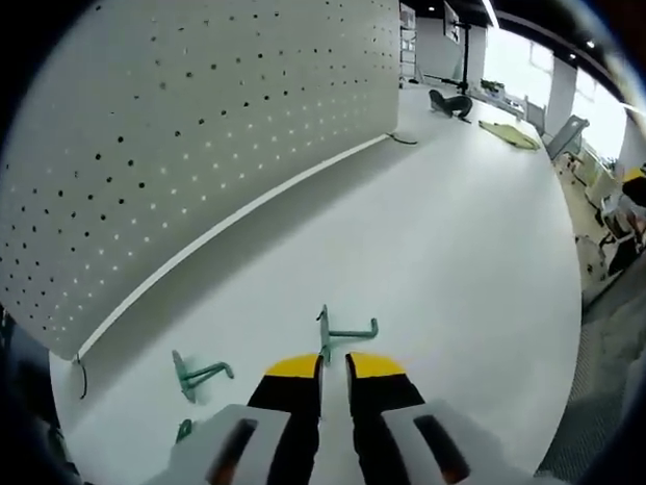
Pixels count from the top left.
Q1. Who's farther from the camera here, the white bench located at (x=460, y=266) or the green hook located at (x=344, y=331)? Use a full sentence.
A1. Checking the white bench located at (x=460, y=266) against the green hook located at (x=344, y=331), the farther from the camera turns out to be the white bench.

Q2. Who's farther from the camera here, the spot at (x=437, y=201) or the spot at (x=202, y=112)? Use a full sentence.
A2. Checking the spot at (x=437, y=201) against the spot at (x=202, y=112), the farther from the camera turns out to be the spot at (x=437, y=201).

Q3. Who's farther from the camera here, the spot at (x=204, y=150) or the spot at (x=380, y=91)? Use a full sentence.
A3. Checking the spot at (x=204, y=150) against the spot at (x=380, y=91), the farther from the camera turns out to be the spot at (x=380, y=91).

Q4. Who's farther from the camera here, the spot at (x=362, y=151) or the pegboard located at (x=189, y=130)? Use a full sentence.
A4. Checking the spot at (x=362, y=151) against the pegboard located at (x=189, y=130), the farther from the camera turns out to be the spot at (x=362, y=151).

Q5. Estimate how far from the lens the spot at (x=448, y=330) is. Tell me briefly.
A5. Measured from the camera, the spot at (x=448, y=330) is 5.6in away.

